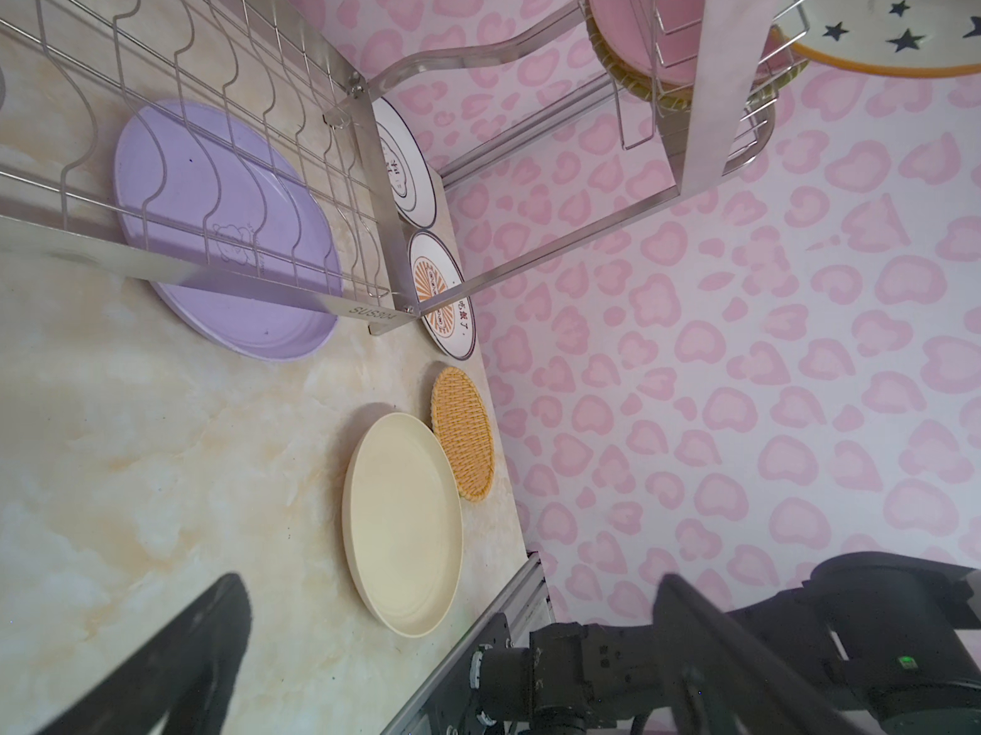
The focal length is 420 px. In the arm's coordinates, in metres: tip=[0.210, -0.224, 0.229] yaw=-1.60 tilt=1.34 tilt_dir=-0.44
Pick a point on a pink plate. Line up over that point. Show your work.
Pink plate: at (636, 34)
Spot straight below the gripper: (3, 650)
Offset right in the image: about 0.077 m
Offset up in the image: about 0.343 m
Image right, in the arm's axes = (cos(yaw), sin(yaw)) = (cos(-1.60), sin(-1.60)) = (-0.029, -1.000)
Image up, in the arm's axes = (-sin(yaw), cos(yaw)) = (1.000, -0.029)
Move = offset right * image right + offset up * image up = 0.077 * (-0.029, -1.000) + 0.343 * (1.000, -0.029) = (0.341, -0.087) m
Goal = tip + move = (0.210, -0.224) + (0.341, -0.087) = (0.551, -0.311) m
Length of the move = sqrt(0.341^2 + (-0.087)^2) = 0.352 m
Already lined up (within 0.02 m)? 0.352 >= 0.02, so no
